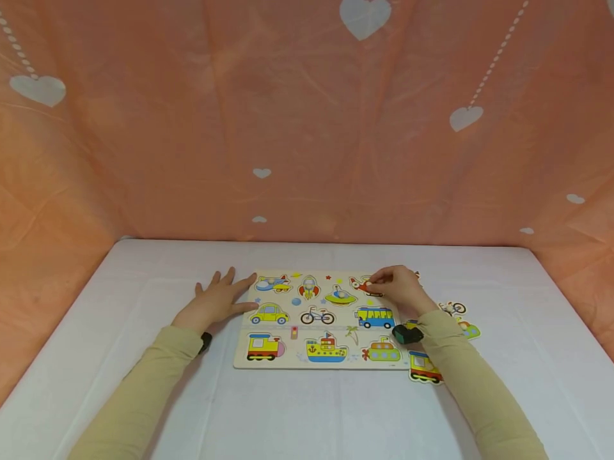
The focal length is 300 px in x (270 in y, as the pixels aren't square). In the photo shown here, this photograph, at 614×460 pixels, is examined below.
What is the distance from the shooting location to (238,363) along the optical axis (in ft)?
1.69

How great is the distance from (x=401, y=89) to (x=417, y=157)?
0.14 meters

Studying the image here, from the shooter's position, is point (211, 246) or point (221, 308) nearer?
point (221, 308)

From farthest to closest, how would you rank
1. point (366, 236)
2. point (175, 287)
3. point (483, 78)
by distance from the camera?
point (366, 236) → point (175, 287) → point (483, 78)

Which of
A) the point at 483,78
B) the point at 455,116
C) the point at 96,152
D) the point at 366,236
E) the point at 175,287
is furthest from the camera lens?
the point at 366,236

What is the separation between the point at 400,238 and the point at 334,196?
0.22m

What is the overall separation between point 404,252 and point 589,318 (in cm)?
39.2

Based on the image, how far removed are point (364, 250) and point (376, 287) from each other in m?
0.13

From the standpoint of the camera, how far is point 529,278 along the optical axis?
2.184 feet

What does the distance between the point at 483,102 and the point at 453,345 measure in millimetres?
421

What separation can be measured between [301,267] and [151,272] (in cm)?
31.4

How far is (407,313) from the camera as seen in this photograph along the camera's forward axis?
606mm

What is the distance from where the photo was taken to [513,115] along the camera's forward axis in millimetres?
473

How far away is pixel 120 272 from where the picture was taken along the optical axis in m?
0.65

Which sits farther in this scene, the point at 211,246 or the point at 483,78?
the point at 211,246

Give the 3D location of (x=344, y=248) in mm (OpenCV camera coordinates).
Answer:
(91, 51, 727)

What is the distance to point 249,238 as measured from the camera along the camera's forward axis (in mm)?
725

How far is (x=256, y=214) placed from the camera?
0.65 meters

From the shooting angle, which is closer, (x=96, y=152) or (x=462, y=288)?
(x=96, y=152)

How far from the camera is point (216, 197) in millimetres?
613

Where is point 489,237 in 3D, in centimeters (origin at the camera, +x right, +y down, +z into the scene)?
(44.8, 2.0, 72.1)

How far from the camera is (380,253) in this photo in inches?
28.24

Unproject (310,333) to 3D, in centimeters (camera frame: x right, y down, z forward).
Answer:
(0.8, 21.1, 55.4)
